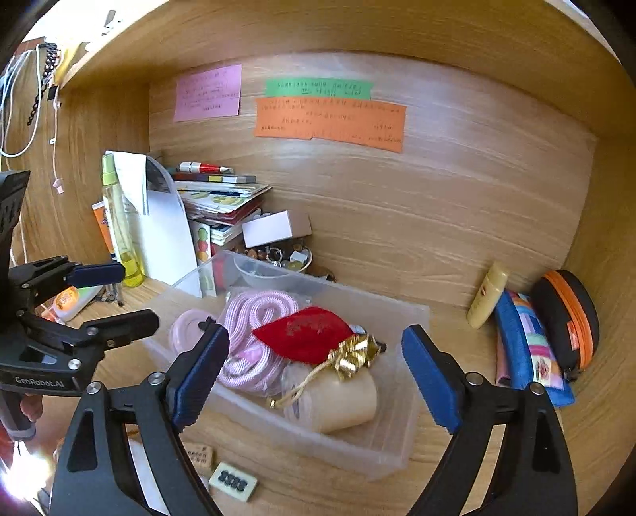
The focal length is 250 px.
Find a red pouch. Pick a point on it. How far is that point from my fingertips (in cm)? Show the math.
Where the fingertips would meet: pixel (316, 330), depth ~ 12.9 cm
Red pouch: pixel (305, 335), depth ~ 18.3 cm
Ahead = object depth - fingertip depth = 18.3 - 12.9 = 5.4 cm
Right of the fingertips ~ -0.8 cm
Down from the fingertips ~ 2.0 cm
Distance = sqrt(ahead**2 + right**2 + down**2) = sqrt(5.4**2 + (-0.8)**2 + 2.0**2) = 5.8 cm
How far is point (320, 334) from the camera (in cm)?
18.2
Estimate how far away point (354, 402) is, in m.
0.162
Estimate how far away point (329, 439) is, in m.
0.120
